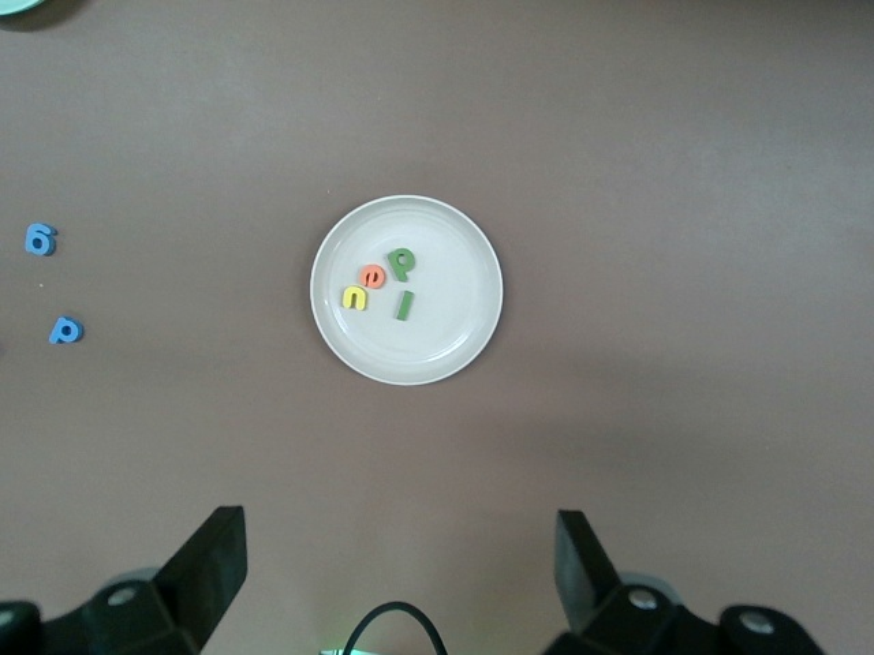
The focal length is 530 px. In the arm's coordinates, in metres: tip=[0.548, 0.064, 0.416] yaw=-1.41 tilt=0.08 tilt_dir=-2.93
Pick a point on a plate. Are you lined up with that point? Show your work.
Plate: pixel (419, 319)
Spot straight below the gripper: (424, 309)
Gap right in the picture ~ -0.005 m
Gap up in the picture ~ -0.011 m
Picture right, in the arm's axes = (cos(yaw), sin(yaw)) = (cos(-1.41), sin(-1.41)) = (0.160, -0.987)
Picture up, in the arm's axes = (-sin(yaw), cos(yaw)) = (0.987, 0.160)
Move = gap right * picture right + gap up * picture up = -0.005 * (0.160, -0.987) + (-0.011) * (0.987, 0.160) = (-0.012, 0.003) m
Target = tip + move = (0.548, 0.064) + (-0.012, 0.003) = (0.536, 0.067) m
Length of the move = sqrt((-0.012)**2 + 0.003**2) = 0.012 m
Lined up (within 0.02 m)? 0.012 < 0.02, so yes
